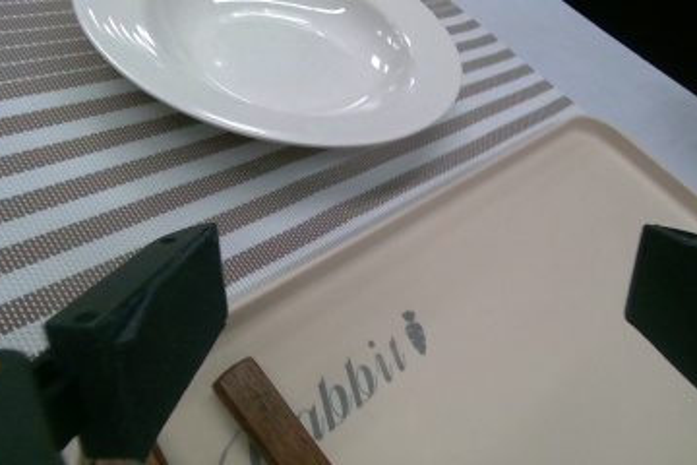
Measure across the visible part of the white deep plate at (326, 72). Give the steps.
Real size ≈ 18.1 cm
Opposite edges: (124, 73), (459, 73)
Apparent size = 459 - 124 = 335 px
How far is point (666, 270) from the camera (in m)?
0.085
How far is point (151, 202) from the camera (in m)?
0.186
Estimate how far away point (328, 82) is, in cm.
27.0
